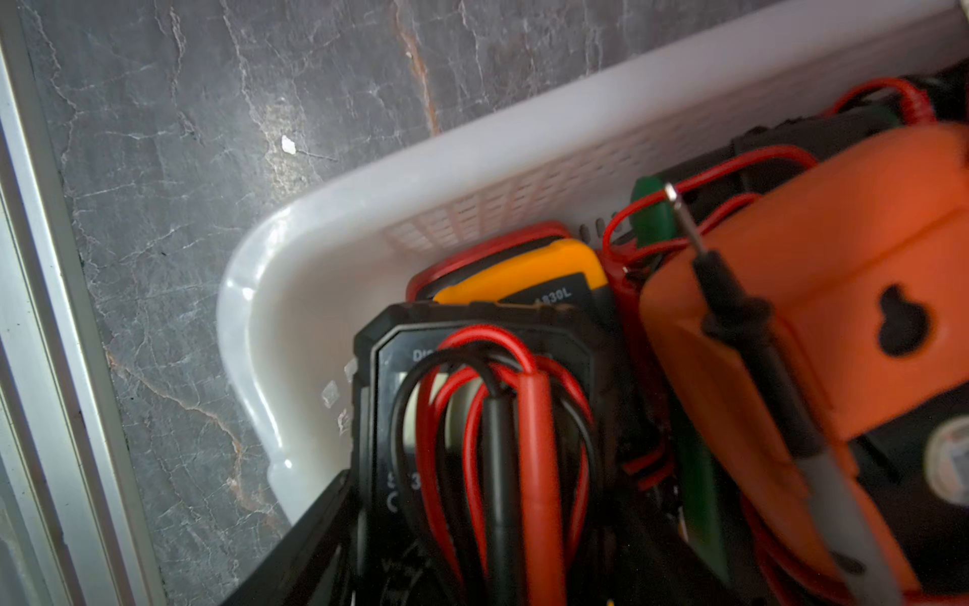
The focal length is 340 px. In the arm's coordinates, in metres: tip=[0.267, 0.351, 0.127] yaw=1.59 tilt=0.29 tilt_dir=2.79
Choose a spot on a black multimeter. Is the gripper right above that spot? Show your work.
Black multimeter: pixel (378, 398)
Going straight down, the gripper lands at: (461, 347)
Gap right in the picture ≈ -0.025 m
Gap up in the picture ≈ 0.031 m (as if seen from straight overhead; perspective puts the point's pixel below the landing spot)
Picture right, in the arm's axes = (cos(yaw), sin(yaw)) = (cos(1.59), sin(1.59)) = (-0.019, 1.000)
Picture up, in the arm's axes = (-sin(yaw), cos(yaw)) = (-1.000, -0.019)
Move = gap right × picture right + gap up × picture up = -0.025 × (-0.019, 1.000) + 0.031 × (-1.000, -0.019) = (-0.031, -0.026) m
Goal = tip + move = (0.267, 0.351) + (-0.031, -0.026) = (0.236, 0.325) m
Distance to move = √((-0.031)² + (-0.026)²) = 0.040 m
Lined up (within 0.02 m)? 0.040 ≥ 0.02, so no
